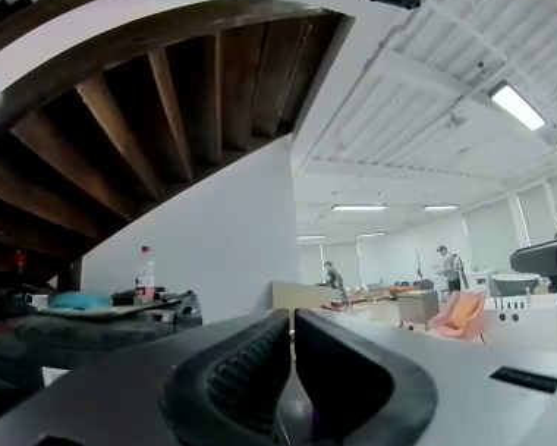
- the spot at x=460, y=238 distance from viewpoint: 4.90 m
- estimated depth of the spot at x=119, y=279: 1.47 m
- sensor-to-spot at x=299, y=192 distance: 3.74 m
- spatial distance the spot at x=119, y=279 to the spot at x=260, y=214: 1.22 m
